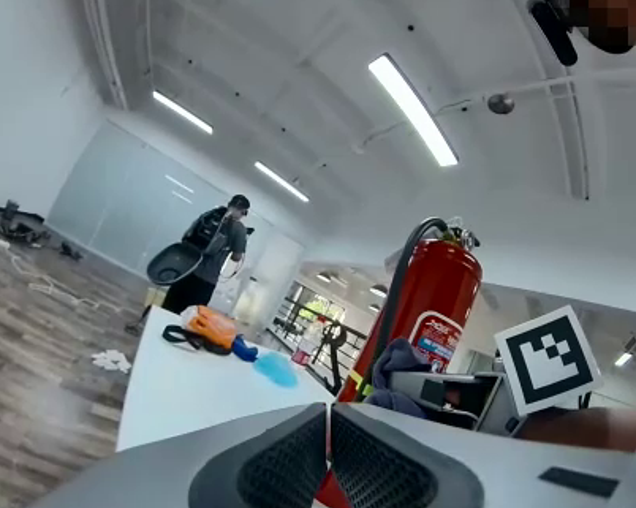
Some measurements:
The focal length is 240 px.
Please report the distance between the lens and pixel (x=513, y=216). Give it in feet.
roughly 8.5 feet
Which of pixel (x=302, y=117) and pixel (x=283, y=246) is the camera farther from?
pixel (x=283, y=246)
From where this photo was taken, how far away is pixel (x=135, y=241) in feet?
roughly 13.2 feet
